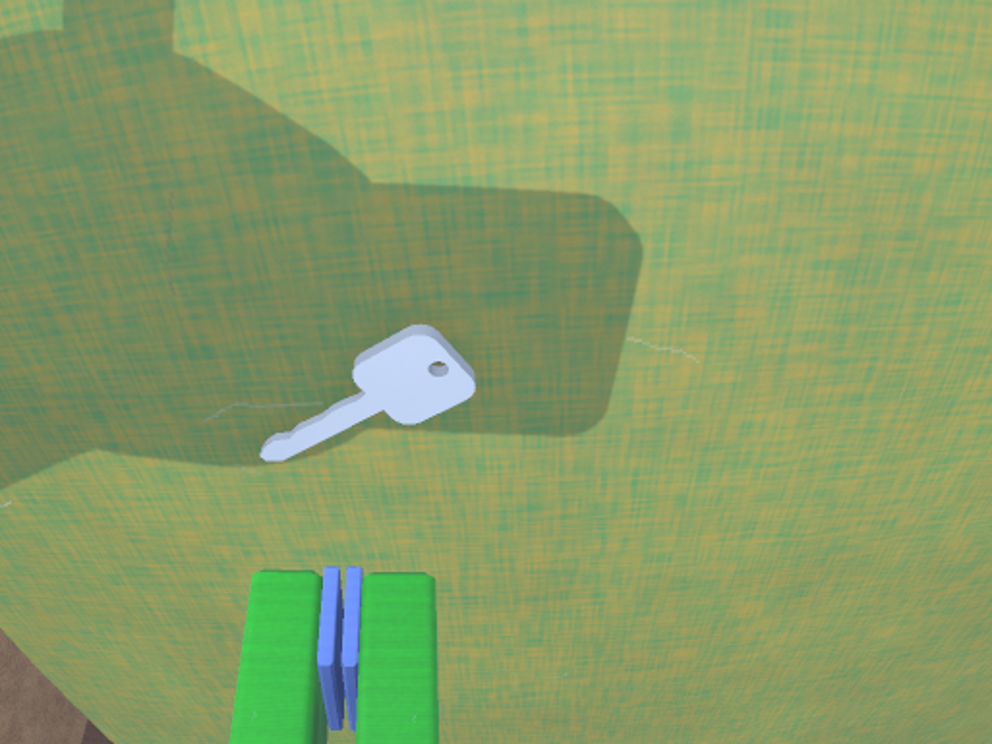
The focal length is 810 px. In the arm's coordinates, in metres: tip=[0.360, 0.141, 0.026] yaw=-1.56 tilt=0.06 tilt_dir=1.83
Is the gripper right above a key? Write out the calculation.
Key: at (387, 387)
Spot straight below the gripper: (375, 372)
Offset right in the image ≈ 0.003 m
Offset up in the image ≈ -0.003 m
Image right, in the arm's axes = (cos(yaw), sin(yaw)) = (cos(-1.56), sin(-1.56)) = (0.011, -1.000)
Image up, in the arm's axes = (-sin(yaw), cos(yaw)) = (1.000, 0.011)
Move = offset right × image right + offset up × image up = 0.003 × (0.011, -1.000) + (-0.003) × (1.000, 0.011) = (-0.003, -0.003) m
Target = tip + move = (0.360, 0.141) + (-0.003, -0.003) = (0.357, 0.138) m
Length of the move = √((-0.003)² + (-0.003)²) = 0.004 m
Lined up (within 0.02 m)? 0.004 < 0.02, so yes
